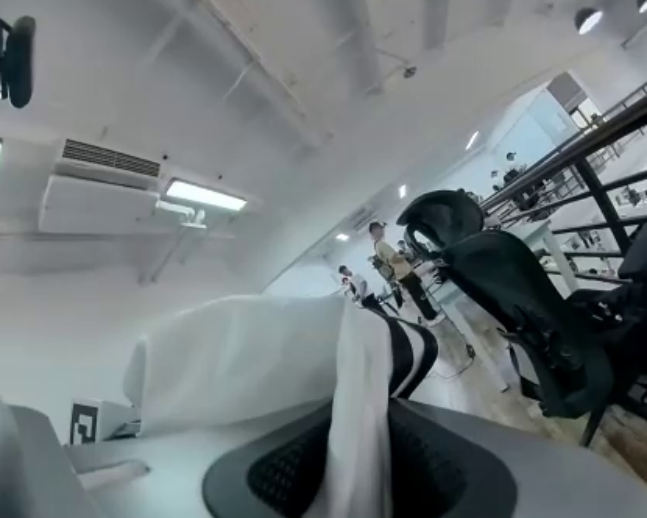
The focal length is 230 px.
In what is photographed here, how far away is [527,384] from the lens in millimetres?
547

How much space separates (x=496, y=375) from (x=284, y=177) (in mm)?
4002

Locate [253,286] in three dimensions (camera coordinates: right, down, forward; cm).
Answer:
(-132.8, 49.6, 445.8)

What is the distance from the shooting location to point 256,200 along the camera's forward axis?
12.938 feet

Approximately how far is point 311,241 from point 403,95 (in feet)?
9.735

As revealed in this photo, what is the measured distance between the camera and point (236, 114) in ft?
8.298

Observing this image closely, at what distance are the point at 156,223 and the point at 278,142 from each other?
6.346ft

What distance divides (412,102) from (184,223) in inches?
151.84

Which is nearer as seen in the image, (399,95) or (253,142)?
(253,142)

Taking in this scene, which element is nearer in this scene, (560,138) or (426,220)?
(426,220)

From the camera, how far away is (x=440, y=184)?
603.9 centimetres

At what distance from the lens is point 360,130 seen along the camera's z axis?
12.340 ft

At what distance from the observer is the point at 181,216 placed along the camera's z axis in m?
2.438

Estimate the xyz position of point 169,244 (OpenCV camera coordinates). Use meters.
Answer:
(-1.873, -0.207, 2.726)

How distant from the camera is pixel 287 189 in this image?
4147 mm

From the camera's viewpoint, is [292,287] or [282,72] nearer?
[282,72]

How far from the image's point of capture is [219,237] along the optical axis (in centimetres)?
396.2

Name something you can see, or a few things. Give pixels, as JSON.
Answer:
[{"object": "chair", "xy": [530, 306]}]
